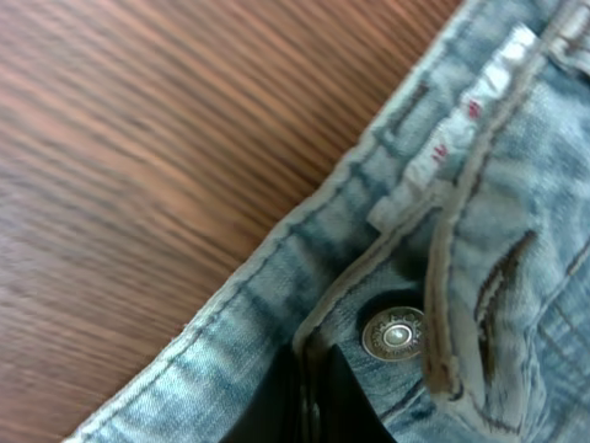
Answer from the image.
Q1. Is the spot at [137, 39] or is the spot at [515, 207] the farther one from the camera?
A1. The spot at [515, 207]

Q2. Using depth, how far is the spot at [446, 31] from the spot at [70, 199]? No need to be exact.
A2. 3 inches

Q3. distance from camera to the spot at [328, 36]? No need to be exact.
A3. 3 inches

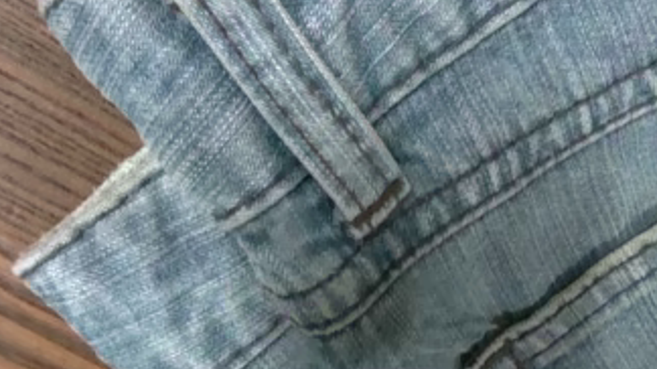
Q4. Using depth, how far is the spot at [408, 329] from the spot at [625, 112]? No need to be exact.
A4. 2 inches

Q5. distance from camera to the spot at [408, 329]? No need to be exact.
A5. 4 inches

